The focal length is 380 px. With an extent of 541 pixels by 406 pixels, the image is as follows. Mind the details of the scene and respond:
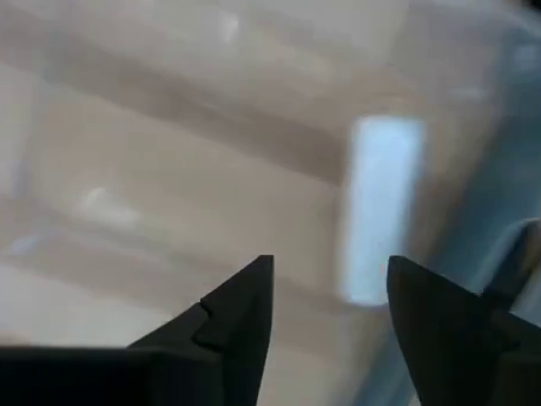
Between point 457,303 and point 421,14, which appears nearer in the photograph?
point 457,303

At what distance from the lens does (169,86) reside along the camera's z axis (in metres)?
0.160

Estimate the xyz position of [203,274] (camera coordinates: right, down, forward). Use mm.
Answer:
(-32, 34, 187)

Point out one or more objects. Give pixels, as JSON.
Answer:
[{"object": "clear container", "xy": [413, 192]}]

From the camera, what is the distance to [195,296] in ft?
0.625

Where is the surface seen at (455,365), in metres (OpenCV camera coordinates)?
(0.034, 0.029, 0.067)

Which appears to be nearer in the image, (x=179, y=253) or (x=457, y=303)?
(x=457, y=303)

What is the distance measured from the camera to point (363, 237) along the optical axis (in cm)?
18.1

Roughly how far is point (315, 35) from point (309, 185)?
0.206ft

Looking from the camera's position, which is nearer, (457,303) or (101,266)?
(457,303)

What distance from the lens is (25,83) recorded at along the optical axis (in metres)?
0.159

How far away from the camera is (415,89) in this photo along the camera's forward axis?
161mm

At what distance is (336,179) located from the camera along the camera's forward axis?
0.173 meters

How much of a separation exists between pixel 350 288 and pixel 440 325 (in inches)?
4.66

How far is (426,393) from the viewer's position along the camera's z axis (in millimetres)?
80

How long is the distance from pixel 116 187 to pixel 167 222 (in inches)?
1.06

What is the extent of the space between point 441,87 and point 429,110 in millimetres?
10

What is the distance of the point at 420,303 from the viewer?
0.265 feet
